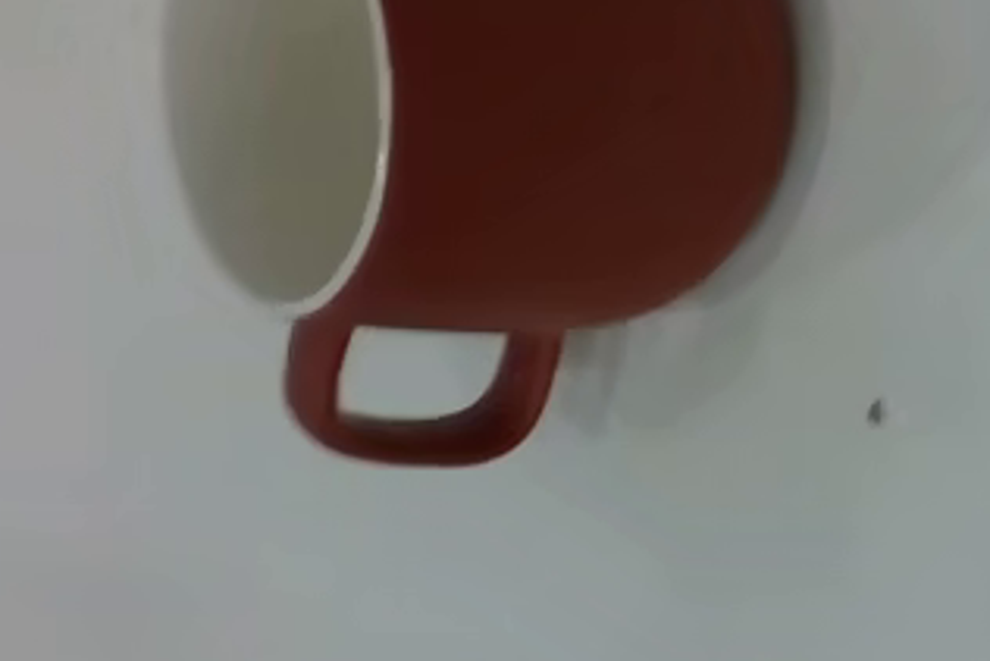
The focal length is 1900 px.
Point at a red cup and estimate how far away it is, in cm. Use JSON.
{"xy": [477, 51], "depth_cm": 29.4}
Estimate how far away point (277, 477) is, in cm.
51.5
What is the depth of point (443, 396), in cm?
44.9
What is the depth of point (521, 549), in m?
0.43
